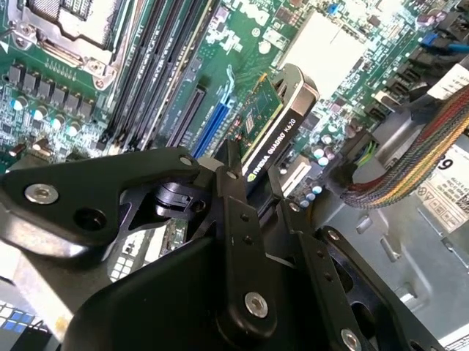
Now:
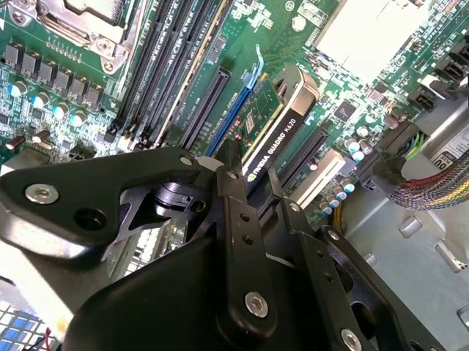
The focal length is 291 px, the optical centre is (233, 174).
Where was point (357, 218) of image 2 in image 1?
[325, 216]
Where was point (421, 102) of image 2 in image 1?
[374, 114]
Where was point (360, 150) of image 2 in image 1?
[324, 156]
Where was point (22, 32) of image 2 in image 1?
[24, 55]
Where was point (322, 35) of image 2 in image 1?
[284, 57]
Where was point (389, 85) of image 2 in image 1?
[347, 100]
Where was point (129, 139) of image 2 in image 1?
[118, 147]
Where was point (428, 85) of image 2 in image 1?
[380, 99]
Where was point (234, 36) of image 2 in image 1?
[208, 57]
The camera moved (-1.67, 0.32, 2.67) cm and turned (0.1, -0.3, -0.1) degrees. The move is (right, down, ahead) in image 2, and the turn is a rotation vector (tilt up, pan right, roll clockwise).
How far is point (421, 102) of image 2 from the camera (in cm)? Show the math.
Match in image 1: (374, 114)
Lens distortion: small
Corrected for the turn = (374, 114) rotated by (-0.1, 0.3, 0.1) degrees = (376, 115)
Disparity in x = 376 - 421 = -45 px
Pixels from centre = 376 - 233 = 143 px
Depth = (focal length × move right - pixels from centre × move ahead) / disparity = (291 × (-1.67) - 143 × 2.67) / (-45) = (-485.97 - 381.81) / (-45) = -867.78 / (-45) = 19.3 cm
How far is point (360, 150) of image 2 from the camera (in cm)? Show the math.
Match in image 1: (324, 156)
Lens distortion: small
Corrected for the turn = (324, 156) rotated by (-0.1, 0.3, 0.1) degrees = (326, 157)
Disparity in x = 326 - 360 = -34 px
Pixels from centre = 326 - 233 = 93 px
Depth = (focal length × move right - pixels from centre × move ahead) / disparity = (291 × (-1.67) - 93 × 2.67) / (-34) = (-485.97 - 248.31) / (-34) = -734.28 / (-34) = 21.6 cm
